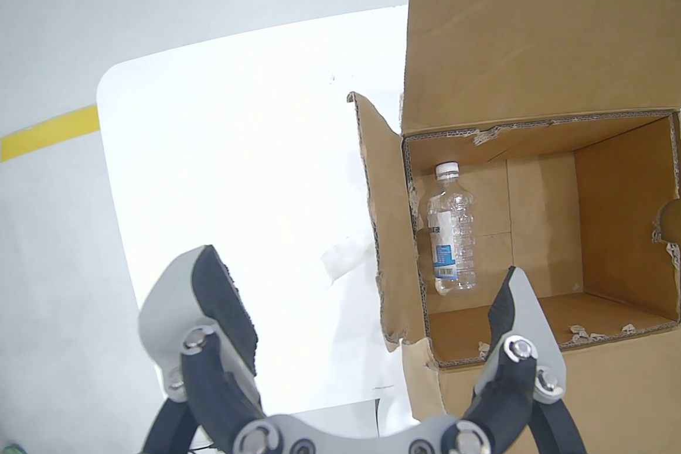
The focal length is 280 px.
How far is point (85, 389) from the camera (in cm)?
104.4
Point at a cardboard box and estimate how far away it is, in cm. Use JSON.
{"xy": [553, 82], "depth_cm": 22.9}
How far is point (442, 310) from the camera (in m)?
0.440
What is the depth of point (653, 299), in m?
0.316
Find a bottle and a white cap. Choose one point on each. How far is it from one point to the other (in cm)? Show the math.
Bottle: at (449, 208), depth ≈ 37.4 cm
White cap: at (443, 168), depth ≈ 37.8 cm
Gap in the image plane ≈ 5.6 cm
Depth gap = 37.8 - 37.4 = 0.4 cm
Straight-line distance = √(gap in the image plane² + depth gap²) = √(5.6² + 0.4²) = 5.6 cm
